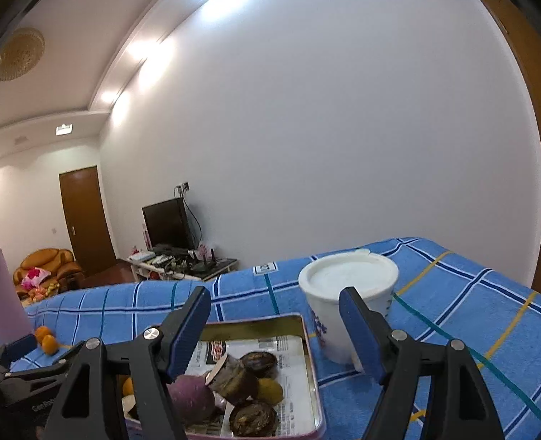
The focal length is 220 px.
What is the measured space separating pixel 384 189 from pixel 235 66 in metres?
1.255

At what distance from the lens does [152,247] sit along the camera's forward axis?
219.6cm

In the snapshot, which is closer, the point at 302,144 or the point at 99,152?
the point at 302,144

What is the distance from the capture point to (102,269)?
3.352m

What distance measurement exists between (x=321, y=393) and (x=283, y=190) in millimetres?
1181

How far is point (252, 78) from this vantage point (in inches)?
47.71

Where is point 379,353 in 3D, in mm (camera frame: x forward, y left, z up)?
(62, -40, -48)

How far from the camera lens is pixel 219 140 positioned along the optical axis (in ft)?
4.844

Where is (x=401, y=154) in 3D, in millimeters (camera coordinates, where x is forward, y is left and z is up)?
(873, -610, 316)

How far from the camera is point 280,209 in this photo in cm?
132.6

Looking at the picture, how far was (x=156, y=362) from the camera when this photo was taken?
58 mm

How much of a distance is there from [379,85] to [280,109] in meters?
0.577

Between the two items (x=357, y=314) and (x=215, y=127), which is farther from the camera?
(x=215, y=127)

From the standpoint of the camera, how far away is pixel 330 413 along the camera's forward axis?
129mm

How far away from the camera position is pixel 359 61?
845 mm

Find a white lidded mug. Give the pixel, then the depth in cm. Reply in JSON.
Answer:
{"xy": [334, 323], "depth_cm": 17.3}

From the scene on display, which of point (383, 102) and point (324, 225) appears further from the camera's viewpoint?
point (324, 225)

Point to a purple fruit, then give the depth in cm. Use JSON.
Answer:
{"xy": [191, 397], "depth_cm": 13.0}

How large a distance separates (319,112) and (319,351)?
1124mm
